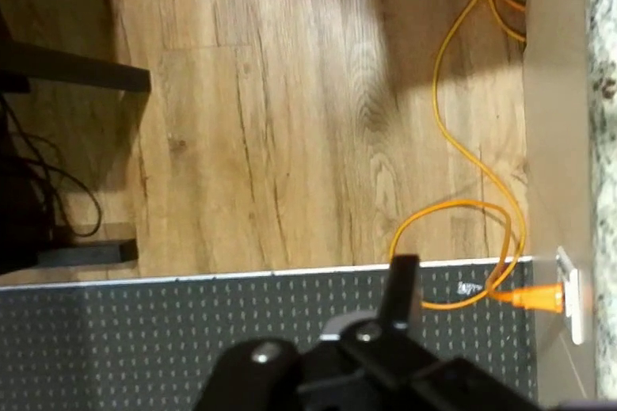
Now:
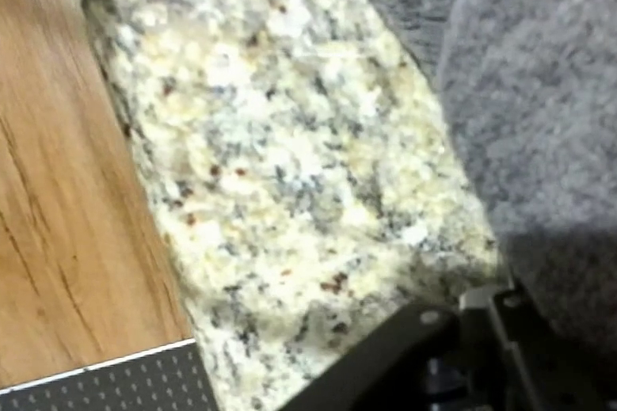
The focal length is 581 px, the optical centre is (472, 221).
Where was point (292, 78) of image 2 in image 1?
out of view
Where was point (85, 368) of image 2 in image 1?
[275, 273]
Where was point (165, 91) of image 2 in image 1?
out of view
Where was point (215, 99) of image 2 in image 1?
out of view
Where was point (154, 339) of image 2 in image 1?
[334, 260]
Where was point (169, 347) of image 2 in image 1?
[344, 270]
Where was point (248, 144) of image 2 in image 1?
out of view
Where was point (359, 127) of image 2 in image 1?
out of view
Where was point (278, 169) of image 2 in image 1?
out of view
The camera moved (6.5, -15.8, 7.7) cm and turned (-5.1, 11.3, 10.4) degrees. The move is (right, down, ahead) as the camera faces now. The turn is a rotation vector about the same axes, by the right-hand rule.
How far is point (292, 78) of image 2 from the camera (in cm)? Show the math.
Match in image 1: out of view, so can't triangulate
Depth by eye: about 15.5 cm
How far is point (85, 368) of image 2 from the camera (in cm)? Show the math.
Match in image 1: (275, 273)
Lens distortion: small
Corrected for the turn = (275, 273) rotated by (5.1, -11.3, -10.4) degrees = (148, 272)
Shift in y = 272 - 368 = -96 px
Pixels from centre = 272 - 221 = 51 px
Depth = (focal length * move down - pixels from centre * move ahead) / shift = (581 * (-15.8) - 51 * 7.7) / (-96) = (-9179.8 - 392.7) / (-96) = -9572.5 / (-96) = 99.7 cm
